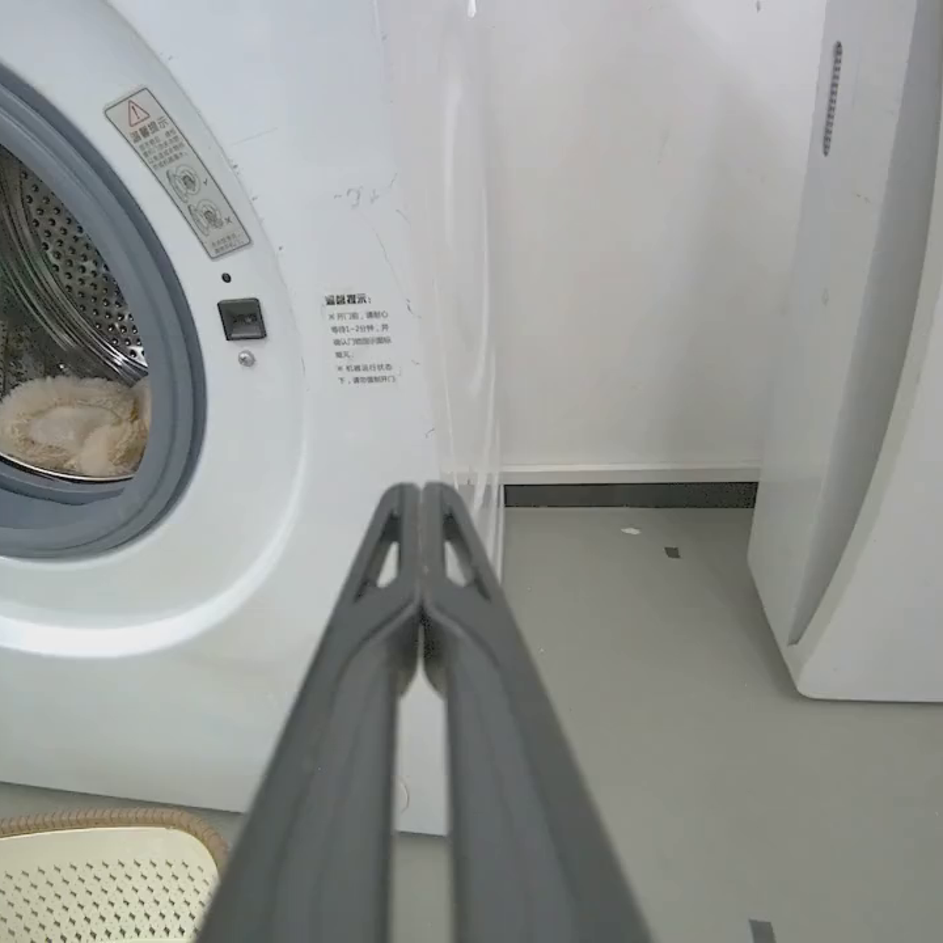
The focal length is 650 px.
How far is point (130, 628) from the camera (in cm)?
48.8
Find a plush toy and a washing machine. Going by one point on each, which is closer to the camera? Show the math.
Plush toy: at (71, 421), depth ≈ 54.5 cm
Washing machine: at (105, 593), depth ≈ 48.0 cm
Depths: 48.0 < 54.5
Answer: washing machine
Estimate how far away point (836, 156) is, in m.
0.480
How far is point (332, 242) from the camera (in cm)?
29.2
